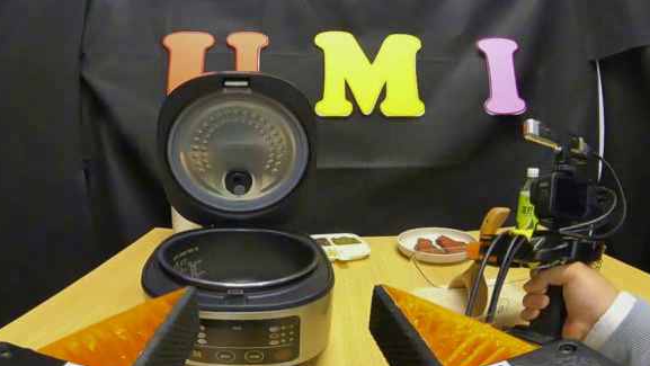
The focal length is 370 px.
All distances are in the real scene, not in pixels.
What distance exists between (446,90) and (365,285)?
0.76 m

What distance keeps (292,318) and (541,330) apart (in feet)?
0.84

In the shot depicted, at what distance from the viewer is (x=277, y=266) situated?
1.636 ft

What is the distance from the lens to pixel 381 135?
3.578ft

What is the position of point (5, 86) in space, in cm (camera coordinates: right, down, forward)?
(-80.3, -24.3, 60.2)

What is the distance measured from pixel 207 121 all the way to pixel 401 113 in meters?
0.76

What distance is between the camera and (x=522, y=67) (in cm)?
105.5

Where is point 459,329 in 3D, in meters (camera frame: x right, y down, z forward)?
(0.048, 0.061, 0.113)

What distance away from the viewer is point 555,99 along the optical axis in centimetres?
107.3

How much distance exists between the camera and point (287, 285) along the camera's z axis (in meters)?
0.37

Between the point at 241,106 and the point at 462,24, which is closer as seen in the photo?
the point at 241,106

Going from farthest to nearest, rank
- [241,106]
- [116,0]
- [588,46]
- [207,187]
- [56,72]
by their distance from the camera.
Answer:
[588,46], [116,0], [56,72], [207,187], [241,106]

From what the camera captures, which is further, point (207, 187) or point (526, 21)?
point (526, 21)

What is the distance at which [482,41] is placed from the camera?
1049 mm

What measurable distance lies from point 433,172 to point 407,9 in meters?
0.61

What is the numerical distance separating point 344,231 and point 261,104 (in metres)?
0.74

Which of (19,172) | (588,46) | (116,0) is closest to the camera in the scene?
(19,172)

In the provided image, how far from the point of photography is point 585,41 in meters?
1.02

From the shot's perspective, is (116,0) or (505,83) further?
(505,83)

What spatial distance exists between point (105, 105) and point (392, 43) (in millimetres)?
925

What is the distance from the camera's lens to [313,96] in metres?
1.05

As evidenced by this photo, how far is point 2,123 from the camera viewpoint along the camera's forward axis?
0.62 metres

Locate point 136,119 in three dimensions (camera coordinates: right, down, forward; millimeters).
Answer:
(-553, -199, 939)
